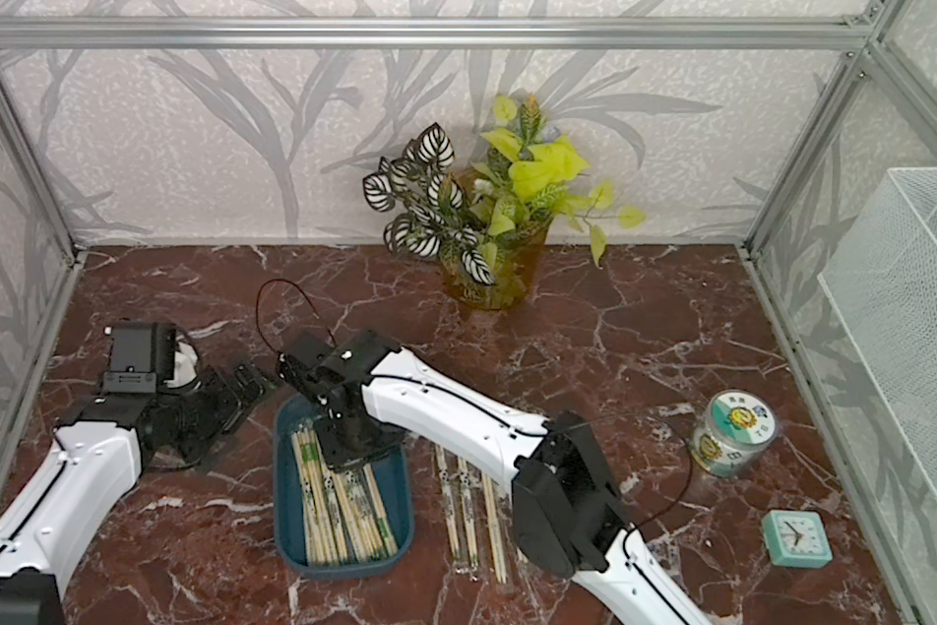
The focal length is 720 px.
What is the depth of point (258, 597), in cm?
85.9
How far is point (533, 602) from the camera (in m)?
0.855
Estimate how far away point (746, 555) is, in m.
0.892
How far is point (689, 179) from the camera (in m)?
1.187
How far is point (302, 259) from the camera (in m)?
1.212
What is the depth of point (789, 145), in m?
1.126
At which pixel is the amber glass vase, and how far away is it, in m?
(511, 262), 1.184 m
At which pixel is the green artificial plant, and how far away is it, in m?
(497, 214), 0.969 m
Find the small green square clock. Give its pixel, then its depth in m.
(791, 539), 0.882 m
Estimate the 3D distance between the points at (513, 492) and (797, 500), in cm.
55.8
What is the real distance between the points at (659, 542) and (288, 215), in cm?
75.3
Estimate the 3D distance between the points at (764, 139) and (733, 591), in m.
0.673
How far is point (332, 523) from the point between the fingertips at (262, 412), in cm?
16.7
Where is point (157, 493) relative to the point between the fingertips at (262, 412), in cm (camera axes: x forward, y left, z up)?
6.9, 14.7, -11.5
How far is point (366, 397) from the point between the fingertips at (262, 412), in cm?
21.9
